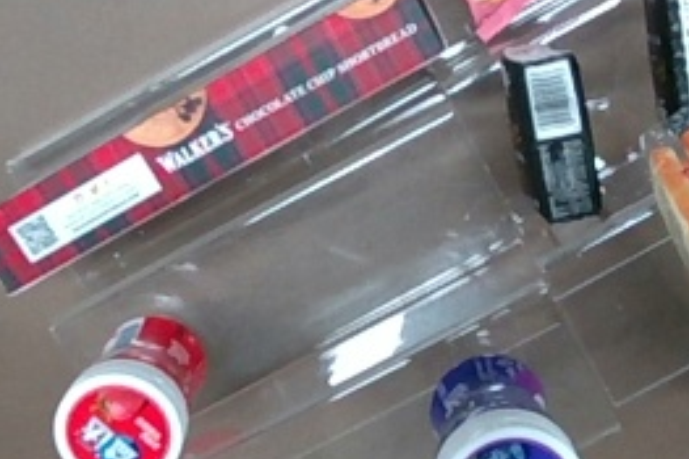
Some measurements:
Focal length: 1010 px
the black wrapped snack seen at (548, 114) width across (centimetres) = 3.3
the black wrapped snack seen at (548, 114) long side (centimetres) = 7.5
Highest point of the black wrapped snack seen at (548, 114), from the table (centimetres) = 14.4
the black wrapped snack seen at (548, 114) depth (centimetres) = 42.8
